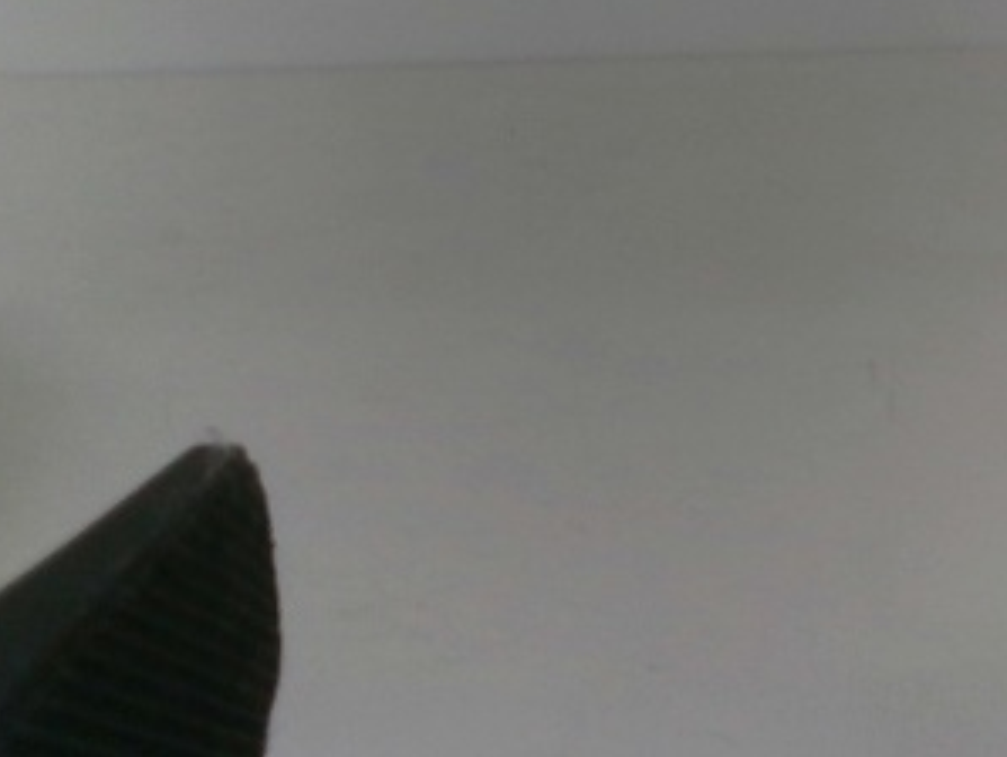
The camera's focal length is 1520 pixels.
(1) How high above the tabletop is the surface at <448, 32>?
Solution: Relative to the tabletop, the height of the surface at <448, 32> is 0.6 inches.
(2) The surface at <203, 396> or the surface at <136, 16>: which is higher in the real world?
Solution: Of the surface at <203, 396> and the surface at <136, 16>, the surface at <136, 16> is higher.
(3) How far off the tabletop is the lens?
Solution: The lens's height over the tabletop is 10.0 inches.
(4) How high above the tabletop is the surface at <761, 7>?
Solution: Relative to the tabletop, the height of the surface at <761, 7> is 0.9 inches.
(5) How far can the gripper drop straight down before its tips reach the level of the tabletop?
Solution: To bring its tips level with the tabletop, the hand must descend 6.8 inches.
